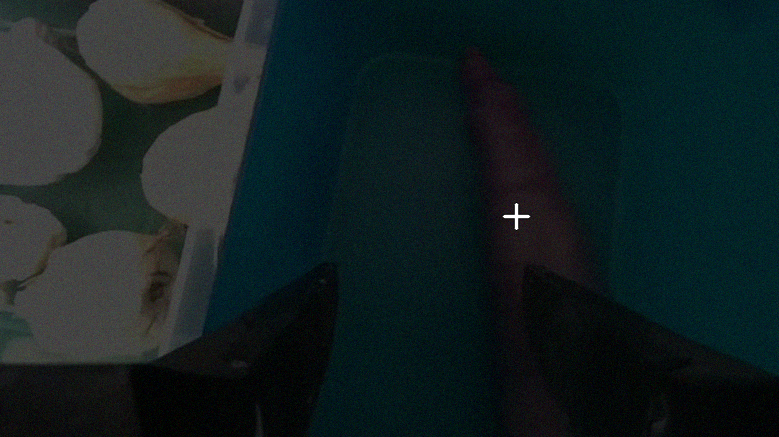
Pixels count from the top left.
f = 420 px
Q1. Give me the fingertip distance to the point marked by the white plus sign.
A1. ~4.1 cm

